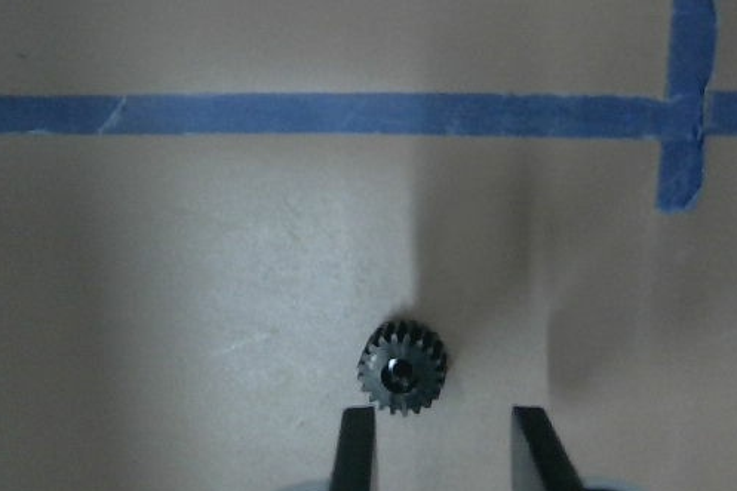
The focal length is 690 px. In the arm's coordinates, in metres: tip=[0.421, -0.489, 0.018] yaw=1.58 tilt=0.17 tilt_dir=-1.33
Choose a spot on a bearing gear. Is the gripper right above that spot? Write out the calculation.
Bearing gear: pixel (404, 364)
Where the gripper would land: (450, 417)
Error right in the image ≈ -0.011 m
Error up in the image ≈ 0.017 m
Image right, in the arm's axes = (cos(yaw), sin(yaw)) = (cos(1.58), sin(1.58)) = (-0.009, 1.000)
Image up, in the arm's axes = (-sin(yaw), cos(yaw)) = (-1.000, -0.009)
Move = error right × image right + error up × image up = -0.011 × (-0.009, 1.000) + 0.017 × (-1.000, -0.009) = (-0.017, -0.011) m
Target = tip + move = (0.421, -0.489) + (-0.017, -0.011) = (0.404, -0.500) m
Length of the move = √((-0.017)² + (-0.011)²) = 0.02025 m
Lined up (within 0.02 m)? 0.02025 ≥ 0.02, so no
